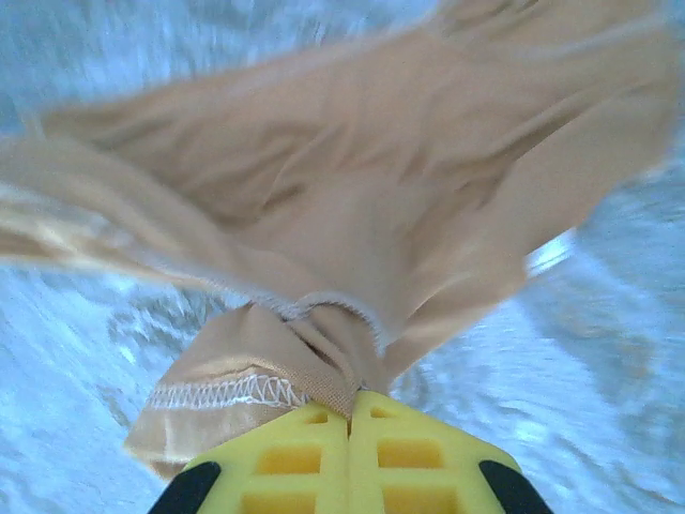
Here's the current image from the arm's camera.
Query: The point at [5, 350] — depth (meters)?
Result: 0.389 m
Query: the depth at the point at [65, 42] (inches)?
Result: 17.0 in
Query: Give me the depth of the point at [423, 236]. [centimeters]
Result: 30.9 cm
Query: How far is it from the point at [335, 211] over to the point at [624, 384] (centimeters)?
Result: 23.4 cm
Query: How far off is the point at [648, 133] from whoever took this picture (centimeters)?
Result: 29.8 cm
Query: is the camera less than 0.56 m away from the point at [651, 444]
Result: yes
